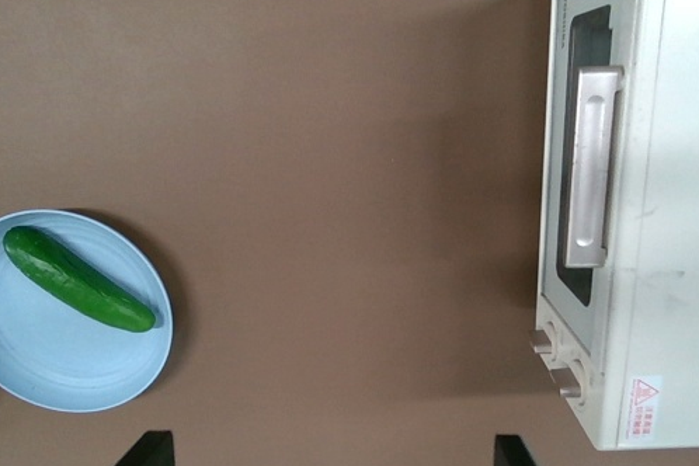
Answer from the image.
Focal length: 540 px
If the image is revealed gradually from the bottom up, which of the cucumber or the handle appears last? the handle
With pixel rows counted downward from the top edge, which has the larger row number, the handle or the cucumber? the cucumber
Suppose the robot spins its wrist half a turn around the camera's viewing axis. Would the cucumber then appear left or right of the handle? right
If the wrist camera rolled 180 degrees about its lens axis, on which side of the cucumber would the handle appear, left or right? left
